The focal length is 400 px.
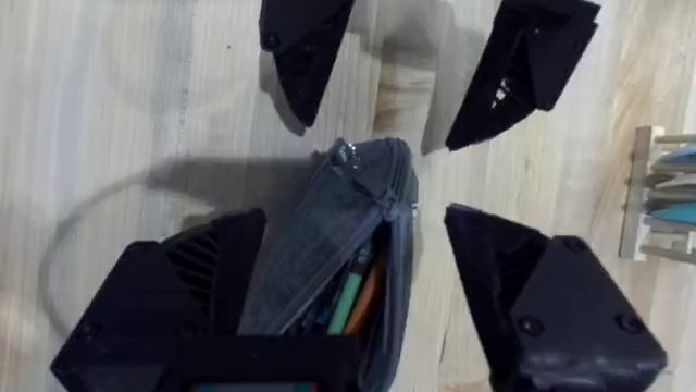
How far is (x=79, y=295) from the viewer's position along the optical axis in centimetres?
27.2

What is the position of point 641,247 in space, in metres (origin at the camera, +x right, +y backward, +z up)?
(0.268, -0.370, -0.054)

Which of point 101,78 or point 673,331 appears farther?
point 673,331

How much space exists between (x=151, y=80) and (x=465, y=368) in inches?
13.51

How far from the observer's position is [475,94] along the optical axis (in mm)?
248

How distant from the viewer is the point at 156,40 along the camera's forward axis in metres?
0.270

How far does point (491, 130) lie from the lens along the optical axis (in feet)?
0.835

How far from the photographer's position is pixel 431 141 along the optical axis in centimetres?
32.7

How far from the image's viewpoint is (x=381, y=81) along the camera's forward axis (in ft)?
1.024

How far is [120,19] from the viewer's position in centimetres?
26.4

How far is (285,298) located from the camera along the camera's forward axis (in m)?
0.224

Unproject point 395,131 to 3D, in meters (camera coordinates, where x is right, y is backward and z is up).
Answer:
(0.034, -0.319, 0.047)

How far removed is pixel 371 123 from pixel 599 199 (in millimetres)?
235

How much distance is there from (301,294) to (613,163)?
1.070 feet

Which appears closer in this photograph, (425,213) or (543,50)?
(543,50)

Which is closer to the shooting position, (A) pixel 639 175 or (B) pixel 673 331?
(A) pixel 639 175

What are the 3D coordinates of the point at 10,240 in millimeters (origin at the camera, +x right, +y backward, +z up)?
(-223, -259, -33)

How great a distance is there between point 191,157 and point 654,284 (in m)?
0.451

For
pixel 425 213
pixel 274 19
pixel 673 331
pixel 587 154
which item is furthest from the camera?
pixel 673 331

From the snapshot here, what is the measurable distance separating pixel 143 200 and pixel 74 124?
0.065 m

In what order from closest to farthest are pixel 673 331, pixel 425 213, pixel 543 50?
pixel 543 50 < pixel 425 213 < pixel 673 331

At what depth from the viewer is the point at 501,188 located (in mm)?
347

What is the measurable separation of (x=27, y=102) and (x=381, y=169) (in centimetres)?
23.0
